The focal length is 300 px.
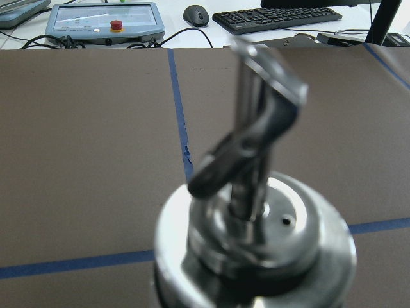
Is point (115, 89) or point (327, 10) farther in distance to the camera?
point (327, 10)

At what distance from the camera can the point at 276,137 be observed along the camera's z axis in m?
0.123

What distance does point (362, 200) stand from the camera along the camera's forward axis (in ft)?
1.048

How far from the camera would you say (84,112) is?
1.286 ft

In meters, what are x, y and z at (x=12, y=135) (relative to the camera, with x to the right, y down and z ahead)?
(-0.230, -0.021, 0.351)

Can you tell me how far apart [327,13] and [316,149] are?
0.839 metres

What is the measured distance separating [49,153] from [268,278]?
0.951ft

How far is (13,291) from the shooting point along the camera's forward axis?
22.6 cm

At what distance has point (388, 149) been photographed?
38.6 cm

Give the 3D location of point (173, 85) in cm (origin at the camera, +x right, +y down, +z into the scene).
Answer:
(-4.9, -10.4, 45.8)

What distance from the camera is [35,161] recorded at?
1.063 ft

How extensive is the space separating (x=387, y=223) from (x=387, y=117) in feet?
0.666

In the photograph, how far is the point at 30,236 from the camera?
10.26 inches

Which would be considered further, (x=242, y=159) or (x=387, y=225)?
(x=387, y=225)

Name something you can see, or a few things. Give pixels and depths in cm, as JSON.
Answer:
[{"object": "keyboard", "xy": [281, 18], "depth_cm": 94.3}, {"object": "grey control pendant", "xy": [102, 18], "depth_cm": 81.3}]

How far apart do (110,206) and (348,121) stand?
34.0cm

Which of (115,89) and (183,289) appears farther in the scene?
(115,89)

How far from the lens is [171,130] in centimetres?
38.1
